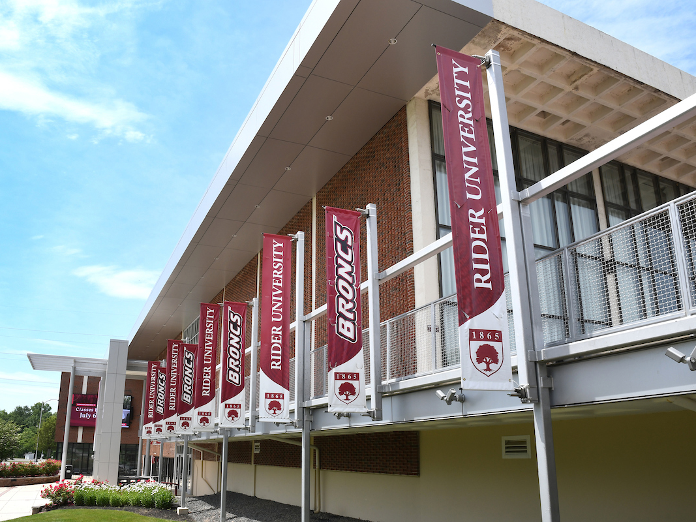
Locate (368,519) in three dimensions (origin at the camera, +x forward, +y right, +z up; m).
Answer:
(14.27, 0.47, -6.08)

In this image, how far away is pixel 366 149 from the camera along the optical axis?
16340 millimetres

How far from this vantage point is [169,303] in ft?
106

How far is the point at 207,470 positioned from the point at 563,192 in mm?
22057

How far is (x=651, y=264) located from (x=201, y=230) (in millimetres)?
18527

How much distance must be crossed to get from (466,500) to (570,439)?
107 inches

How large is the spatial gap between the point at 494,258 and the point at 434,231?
7186mm

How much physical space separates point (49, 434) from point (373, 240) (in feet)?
266

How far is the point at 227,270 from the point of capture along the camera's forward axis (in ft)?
89.5

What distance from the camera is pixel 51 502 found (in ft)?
68.0

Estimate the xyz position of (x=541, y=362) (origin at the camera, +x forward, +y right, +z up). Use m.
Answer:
(6.02, 1.91, -1.00)

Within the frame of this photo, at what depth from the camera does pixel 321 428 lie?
1141cm

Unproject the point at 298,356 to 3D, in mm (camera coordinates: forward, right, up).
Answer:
(12203, -1000, -1925)

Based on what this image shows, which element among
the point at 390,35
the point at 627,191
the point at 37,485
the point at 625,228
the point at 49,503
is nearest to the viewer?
the point at 625,228

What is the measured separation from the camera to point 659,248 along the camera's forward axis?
5559 mm

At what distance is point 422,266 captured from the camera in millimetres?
13203

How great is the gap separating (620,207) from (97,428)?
28.5 meters

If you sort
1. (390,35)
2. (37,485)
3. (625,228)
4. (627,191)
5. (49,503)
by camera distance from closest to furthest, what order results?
(625,228), (390,35), (627,191), (49,503), (37,485)

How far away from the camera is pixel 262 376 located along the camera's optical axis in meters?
12.4

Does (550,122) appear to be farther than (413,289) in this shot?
Yes

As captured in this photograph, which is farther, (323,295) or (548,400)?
(323,295)

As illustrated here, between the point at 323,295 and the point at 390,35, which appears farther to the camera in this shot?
the point at 323,295

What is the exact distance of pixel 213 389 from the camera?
17122 millimetres
